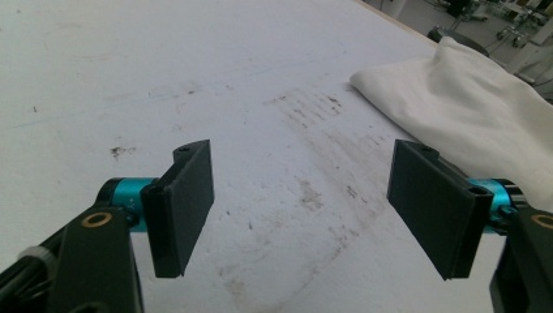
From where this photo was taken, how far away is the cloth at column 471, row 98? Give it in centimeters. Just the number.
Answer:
29.0
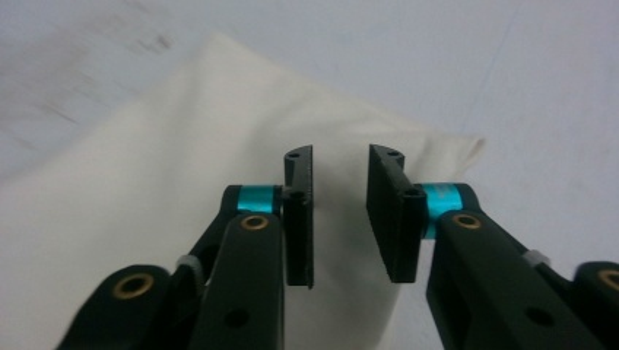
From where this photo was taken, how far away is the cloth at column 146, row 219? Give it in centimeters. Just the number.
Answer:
13.3
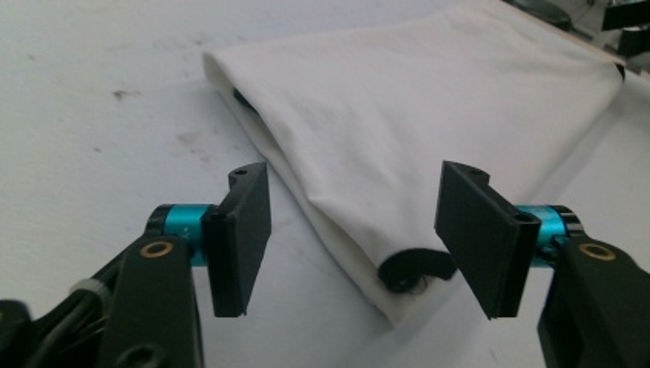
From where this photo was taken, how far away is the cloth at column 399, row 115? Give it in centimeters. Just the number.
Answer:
21.4
